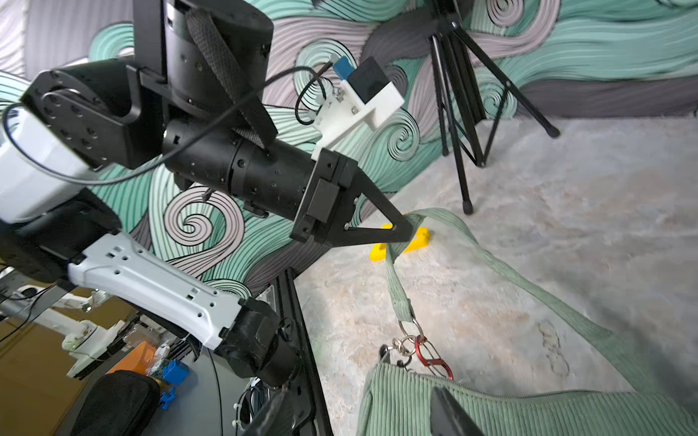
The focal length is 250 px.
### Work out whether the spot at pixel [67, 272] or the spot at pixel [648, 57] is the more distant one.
spot at pixel [648, 57]

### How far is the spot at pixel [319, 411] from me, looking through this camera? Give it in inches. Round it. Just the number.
14

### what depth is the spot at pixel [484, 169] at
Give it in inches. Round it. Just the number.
21

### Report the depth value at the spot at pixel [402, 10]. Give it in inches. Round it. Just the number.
23

